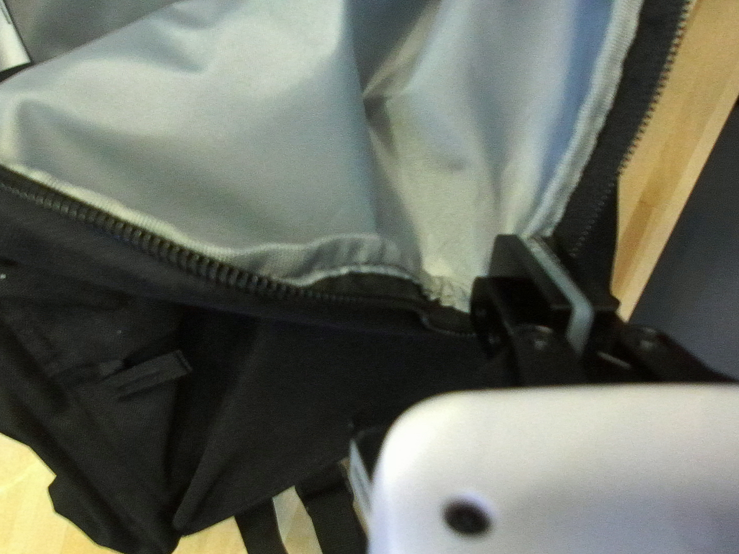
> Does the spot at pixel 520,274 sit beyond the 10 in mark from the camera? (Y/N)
N.
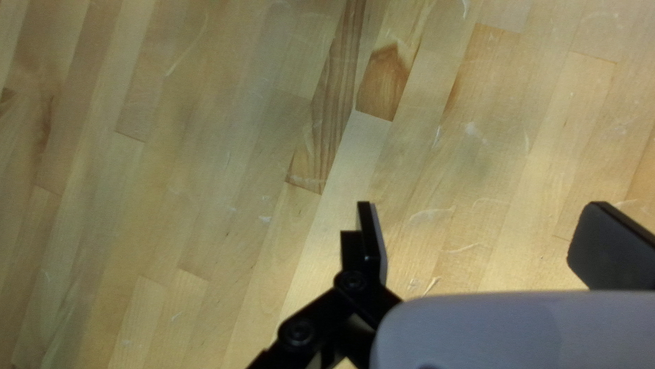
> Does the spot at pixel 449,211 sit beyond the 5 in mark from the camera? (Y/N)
Y.
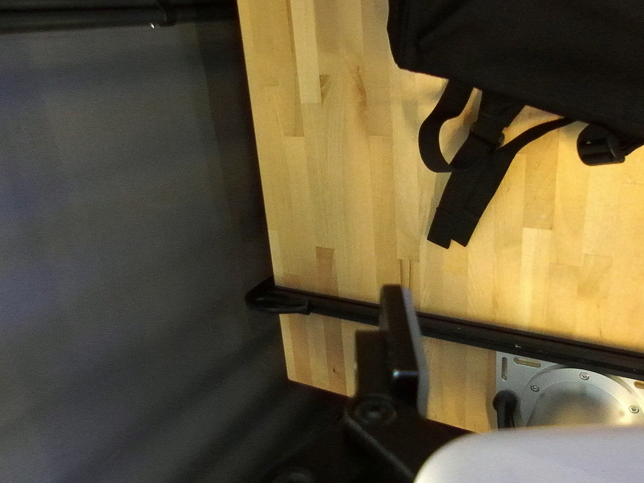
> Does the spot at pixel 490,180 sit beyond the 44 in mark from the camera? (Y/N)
N.
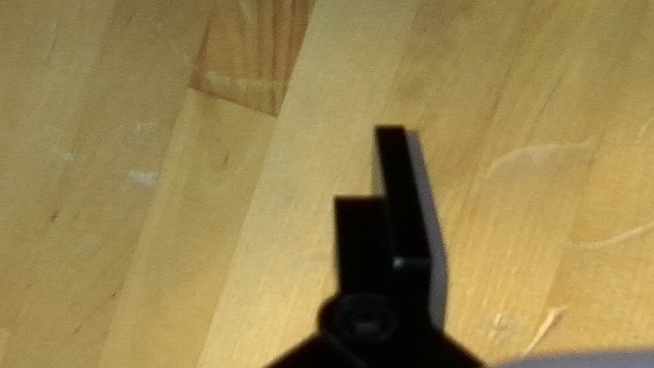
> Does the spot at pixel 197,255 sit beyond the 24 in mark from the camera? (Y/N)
N.
